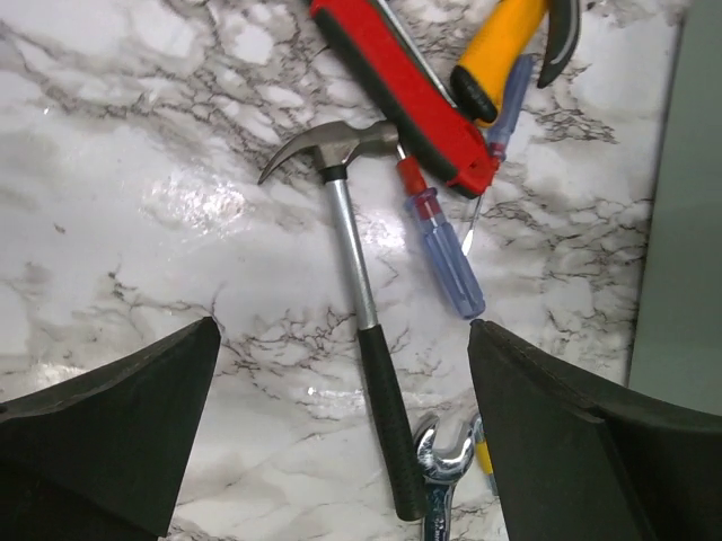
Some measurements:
1. Check which of the spot at pixel (x=8, y=173) and the spot at pixel (x=272, y=442) is farther from the camera.
The spot at pixel (x=272, y=442)
2. At what distance from the camera does the spot at pixel (x=173, y=82) appear?
23.1 cm
3. Ranking the spot at pixel (x=468, y=249) and the spot at pixel (x=345, y=215) by distance from the camera, which comes out farther?
The spot at pixel (x=468, y=249)
4. Which of these two is further from the camera: the spot at pixel (x=348, y=182), the spot at pixel (x=498, y=371)?
The spot at pixel (x=348, y=182)
5. how far between the spot at pixel (x=173, y=82) and the spot at pixel (x=345, y=215)
11.5 cm
6. Judging from the image, how far is the spot at pixel (x=8, y=173) from the spot at pixel (x=272, y=442)?
19.6 cm
7. How far from the spot at pixel (x=498, y=371) is the spot at pixel (x=348, y=182)?
17.2 cm
